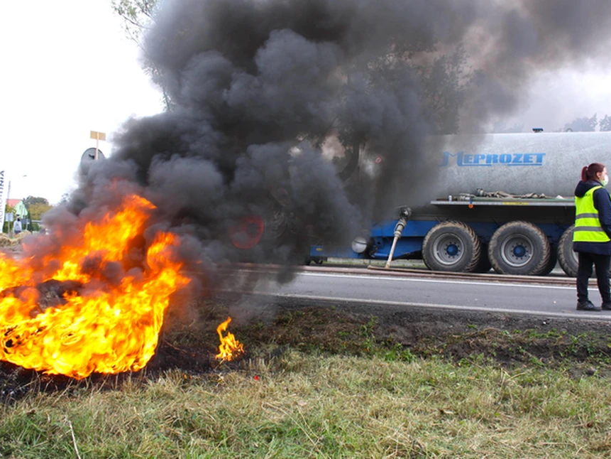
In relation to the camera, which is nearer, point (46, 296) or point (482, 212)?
point (46, 296)

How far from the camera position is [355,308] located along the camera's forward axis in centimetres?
565

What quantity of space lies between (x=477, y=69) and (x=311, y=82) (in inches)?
74.1

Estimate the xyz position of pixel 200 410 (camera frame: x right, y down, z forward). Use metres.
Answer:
(-0.54, 0.93, 2.73)

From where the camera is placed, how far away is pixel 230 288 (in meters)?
4.82

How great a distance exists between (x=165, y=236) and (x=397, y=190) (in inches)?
123

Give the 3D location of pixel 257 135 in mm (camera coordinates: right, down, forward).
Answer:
(-456, -889, 4997)

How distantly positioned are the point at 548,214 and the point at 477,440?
32.3ft

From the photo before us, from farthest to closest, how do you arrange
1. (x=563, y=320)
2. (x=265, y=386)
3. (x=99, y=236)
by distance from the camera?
1. (x=563, y=320)
2. (x=99, y=236)
3. (x=265, y=386)

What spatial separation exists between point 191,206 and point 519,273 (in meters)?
8.71

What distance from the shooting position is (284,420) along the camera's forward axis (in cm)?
266

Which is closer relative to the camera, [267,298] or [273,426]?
[273,426]

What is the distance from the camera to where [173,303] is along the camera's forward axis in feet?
13.8

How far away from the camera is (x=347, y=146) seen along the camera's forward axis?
5501 millimetres

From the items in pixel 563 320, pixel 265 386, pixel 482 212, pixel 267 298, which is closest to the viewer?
pixel 265 386

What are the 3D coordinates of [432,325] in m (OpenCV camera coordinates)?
(1.14, 0.85, 4.70)

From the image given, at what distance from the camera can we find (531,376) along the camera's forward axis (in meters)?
3.54

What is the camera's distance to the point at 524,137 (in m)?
11.4

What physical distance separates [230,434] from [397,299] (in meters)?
4.89

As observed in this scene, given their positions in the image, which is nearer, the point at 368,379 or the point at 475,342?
the point at 368,379

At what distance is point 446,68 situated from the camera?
5627 mm

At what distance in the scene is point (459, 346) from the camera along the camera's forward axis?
421 cm

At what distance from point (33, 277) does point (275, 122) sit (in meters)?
2.49
